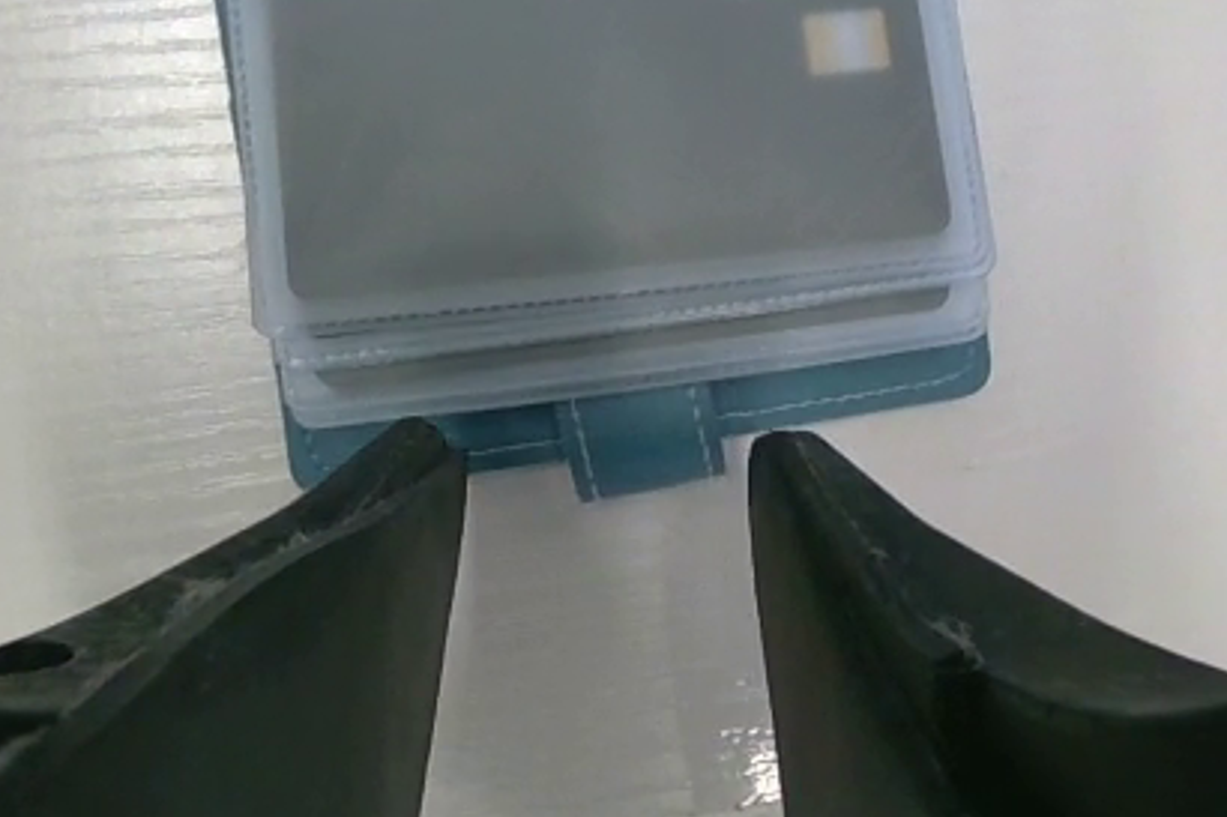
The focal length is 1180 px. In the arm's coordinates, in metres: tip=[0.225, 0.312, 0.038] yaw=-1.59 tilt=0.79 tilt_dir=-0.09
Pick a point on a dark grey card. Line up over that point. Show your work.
Dark grey card: at (612, 73)
Where the gripper would land: (595, 438)
Offset right in the picture ≈ 0.001 m
Offset up in the picture ≈ 0.048 m
Picture right, in the arm's axes = (cos(yaw), sin(yaw)) = (cos(-1.59), sin(-1.59)) = (-0.019, -1.000)
Picture up, in the arm's axes = (-sin(yaw), cos(yaw)) = (1.000, -0.019)
Move = offset right × picture right + offset up × picture up = 0.001 × (-0.019, -1.000) + 0.048 × (1.000, -0.019) = (0.048, -0.002) m
Target = tip + move = (0.225, 0.312) + (0.048, -0.002) = (0.273, 0.310) m
Distance to move = √(0.048² + (-0.002)²) = 0.048 m
Lined up already (within 0.02 m)? 0.048 ≥ 0.02, so no
